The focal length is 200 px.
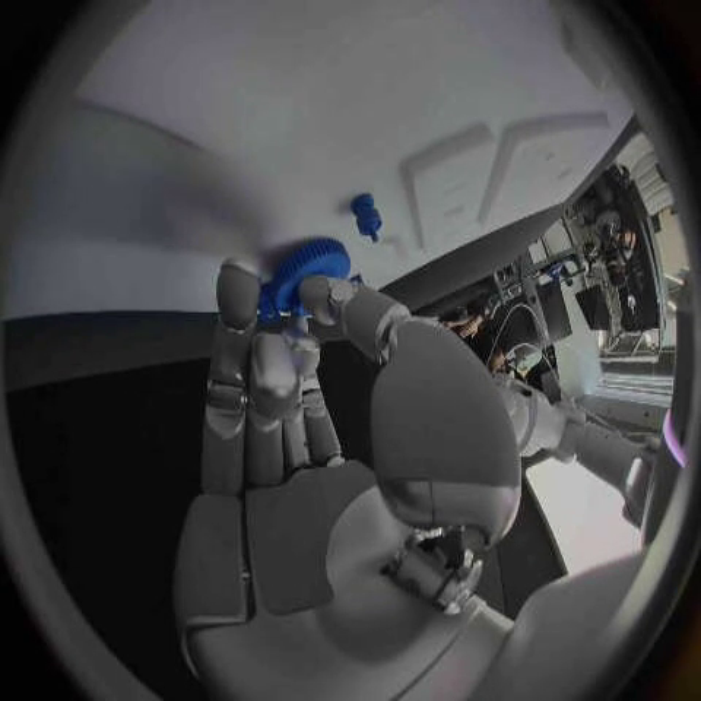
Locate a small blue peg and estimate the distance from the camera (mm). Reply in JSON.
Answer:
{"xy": [365, 216], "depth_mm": 94}

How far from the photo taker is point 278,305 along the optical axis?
0.14 m

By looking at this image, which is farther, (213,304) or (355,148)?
(213,304)

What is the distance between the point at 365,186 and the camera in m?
0.09

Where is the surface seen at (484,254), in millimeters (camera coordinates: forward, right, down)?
(290, 254, -139)

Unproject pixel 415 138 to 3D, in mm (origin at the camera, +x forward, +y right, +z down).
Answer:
(65, 32, -76)

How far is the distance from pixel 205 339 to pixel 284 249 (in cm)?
15.5

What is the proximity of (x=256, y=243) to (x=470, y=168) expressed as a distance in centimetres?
12.7

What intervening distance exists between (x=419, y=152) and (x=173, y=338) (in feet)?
0.77

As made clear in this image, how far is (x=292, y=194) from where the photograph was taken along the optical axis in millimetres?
79

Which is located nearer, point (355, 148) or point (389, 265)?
point (355, 148)

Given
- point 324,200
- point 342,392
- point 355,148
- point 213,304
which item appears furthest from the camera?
point 342,392

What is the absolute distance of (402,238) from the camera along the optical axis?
0.15m

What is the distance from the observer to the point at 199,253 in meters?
0.08

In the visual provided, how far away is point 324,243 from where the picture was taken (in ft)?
0.39

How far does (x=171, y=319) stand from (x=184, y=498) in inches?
17.80

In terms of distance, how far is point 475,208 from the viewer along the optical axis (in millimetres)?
123

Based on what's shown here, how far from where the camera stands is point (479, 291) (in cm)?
116.1
